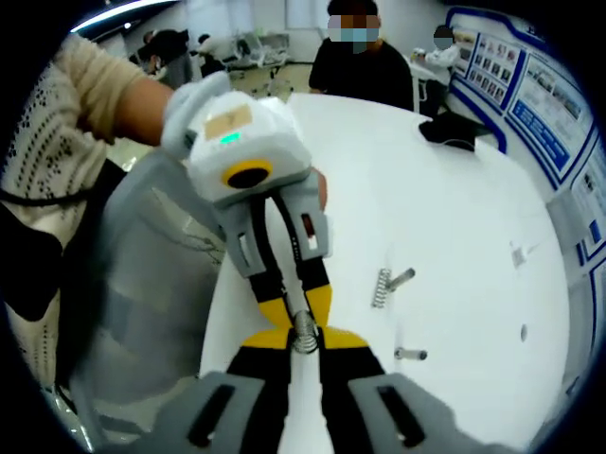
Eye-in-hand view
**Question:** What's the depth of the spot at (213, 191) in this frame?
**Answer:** 107 mm or so.

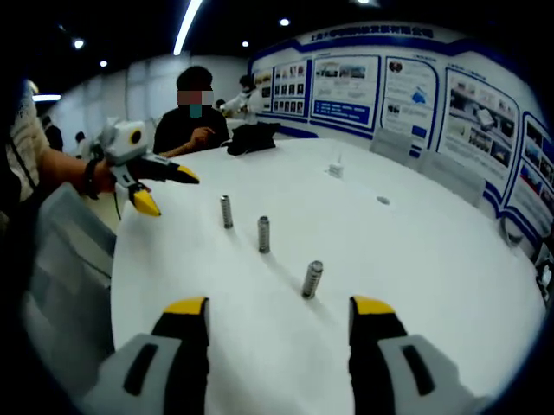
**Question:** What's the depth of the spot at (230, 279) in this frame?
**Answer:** 214 mm or so.

